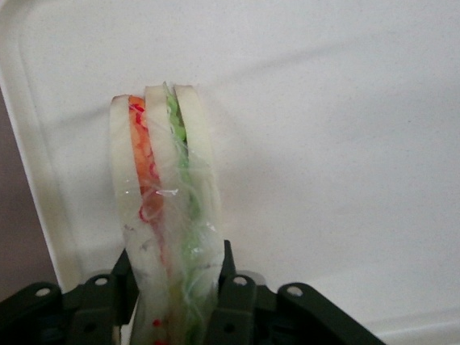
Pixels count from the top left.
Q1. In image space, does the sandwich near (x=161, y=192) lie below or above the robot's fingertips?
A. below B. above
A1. B. above

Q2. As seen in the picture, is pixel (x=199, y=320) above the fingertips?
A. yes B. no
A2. B. no

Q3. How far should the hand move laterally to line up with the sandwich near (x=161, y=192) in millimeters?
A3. 6 millimetres to the left.

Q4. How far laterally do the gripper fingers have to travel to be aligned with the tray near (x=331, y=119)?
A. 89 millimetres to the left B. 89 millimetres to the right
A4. B. 89 millimetres to the right

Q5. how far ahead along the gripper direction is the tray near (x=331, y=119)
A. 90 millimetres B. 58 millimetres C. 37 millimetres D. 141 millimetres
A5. C. 37 millimetres

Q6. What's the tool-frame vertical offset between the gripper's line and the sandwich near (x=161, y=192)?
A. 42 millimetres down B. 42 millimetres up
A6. B. 42 millimetres up

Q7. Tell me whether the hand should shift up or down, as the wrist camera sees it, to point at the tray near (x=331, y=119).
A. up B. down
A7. A. up

